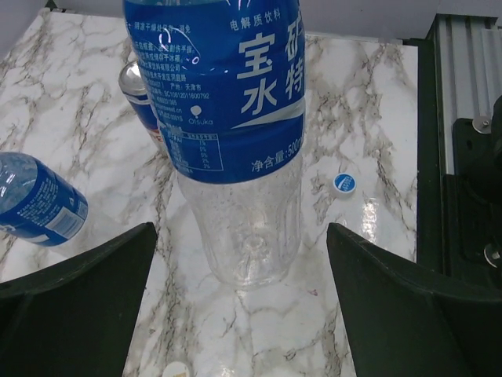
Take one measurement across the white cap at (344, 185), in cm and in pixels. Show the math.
Real size ≈ 2.7 cm
Edge pixels: (335, 188), (355, 182)
Apparent size = √((355 − 335)² + (188 − 182)²) = 21 px
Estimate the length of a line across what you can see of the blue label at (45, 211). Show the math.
Real size ≈ 5.9 cm
Edge pixels: (27, 241), (65, 182)
Apparent size = √((65 − 27)² + (241 − 182)²) = 70 px
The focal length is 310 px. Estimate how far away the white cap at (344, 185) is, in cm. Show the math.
Distance = focal length × real size / apparent size = 310 × 2.7 / 21 = 39.9 cm
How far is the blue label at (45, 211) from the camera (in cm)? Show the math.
Distance = focal length × real size / apparent size = 310 × 5.9 / 70 = 26.1 cm
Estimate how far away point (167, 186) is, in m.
0.411
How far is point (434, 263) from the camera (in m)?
0.352
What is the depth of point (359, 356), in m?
0.107
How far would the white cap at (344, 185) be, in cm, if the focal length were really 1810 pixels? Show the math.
Distance = focal length × real size / apparent size = 1810 × 2.7 / 21 = 232.7 cm
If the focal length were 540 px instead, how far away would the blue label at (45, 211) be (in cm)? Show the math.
Distance = focal length × real size / apparent size = 540 × 5.9 / 70 = 45.5 cm
